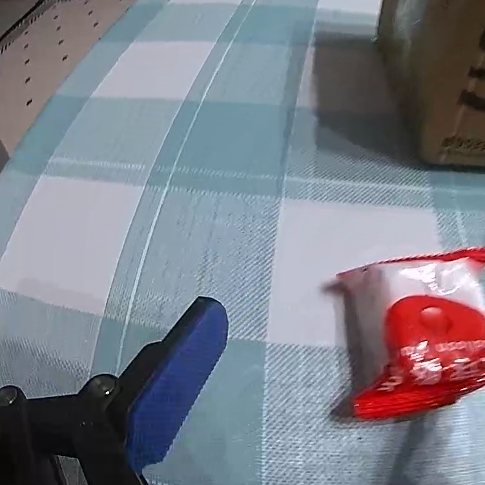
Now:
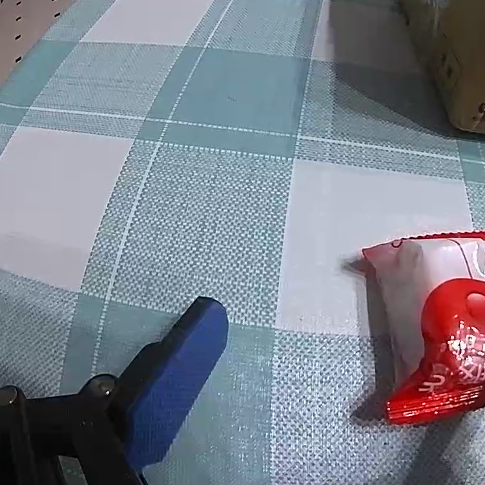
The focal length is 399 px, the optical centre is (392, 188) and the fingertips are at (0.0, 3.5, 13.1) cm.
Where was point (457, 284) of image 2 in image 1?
[413, 300]
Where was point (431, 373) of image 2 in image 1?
[389, 376]
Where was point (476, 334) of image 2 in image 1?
[428, 342]
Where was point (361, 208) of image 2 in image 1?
[339, 239]
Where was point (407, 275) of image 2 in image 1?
[374, 294]
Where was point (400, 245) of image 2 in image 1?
[368, 269]
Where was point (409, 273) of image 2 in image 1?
[375, 293]
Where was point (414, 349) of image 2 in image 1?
[380, 356]
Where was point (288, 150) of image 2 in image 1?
[276, 190]
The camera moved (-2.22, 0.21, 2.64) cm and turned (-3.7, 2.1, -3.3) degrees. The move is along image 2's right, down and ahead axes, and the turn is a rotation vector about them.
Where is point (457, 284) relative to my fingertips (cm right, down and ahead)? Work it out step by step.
In image 1: (413, 300)
Lens distortion: small
Corrected for the turn = (413, 300) rotated by (3.7, -2.1, 3.3) degrees = (393, 273)
Shift in x = 393 - 457 = -64 px
Pixels from centre = 393 - 392 = 1 px
Depth = (focal length * move right - pixels from centre * move ahead) / shift = (399 * (-2.22) - 1 * 2.64) / (-64) = (-885.78 - 2.64) / (-64) = -888.42 / (-64) = 13.9 cm
Right of the camera ≈ 2.3 cm
Down from the camera ≈ 3.5 cm
Offset = (right, down, depth) - fingertips = (2.3, 3.5, 13.9) - (0.0, 3.5, 13.1) = (2.3, 0.0, 0.8) cm
Is that point where the fingertips would close? maybe
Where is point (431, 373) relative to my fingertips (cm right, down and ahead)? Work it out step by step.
In image 1: (389, 376)
Lens distortion: significant, but it mostly cancels in the depth
Corrected for the turn = (389, 376) rotated by (3.7, -2.1, 3.3) degrees = (365, 345)
Shift in x = 365 - 431 = -66 px
Pixels from centre = 365 - 392 = -27 px
Depth = (focal length * move right - pixels from centre * move ahead) / shift = (399 * (-2.22) - (-27) * 2.64) / (-66) = (-885.78 - (-71.28)) / (-66) = -814.5 / (-66) = 12.3 cm
Right of the camera ≈ 1.3 cm
Down from the camera ≈ 6.2 cm
Offset = (right, down, depth) - fingertips = (1.3, 6.2, 12.3) - (0.0, 3.5, 13.1) = (1.3, 2.7, -0.8) cm
Is that point where the fingertips would close? no
